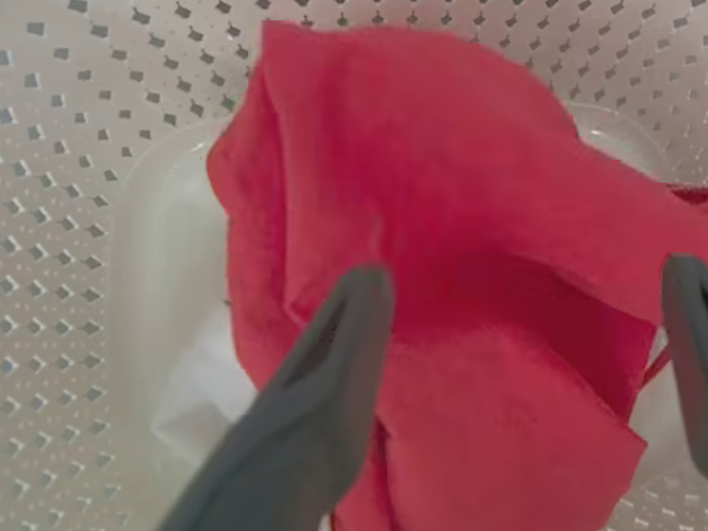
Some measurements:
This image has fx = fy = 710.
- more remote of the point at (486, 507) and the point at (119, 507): point at (119, 507)
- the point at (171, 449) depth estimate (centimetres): 30.9
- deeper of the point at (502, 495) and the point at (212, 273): point at (212, 273)
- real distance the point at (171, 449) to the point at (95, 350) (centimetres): 5.3
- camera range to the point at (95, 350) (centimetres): 28.1
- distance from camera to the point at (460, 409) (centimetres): 17.7
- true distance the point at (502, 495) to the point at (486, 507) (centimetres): 0.5
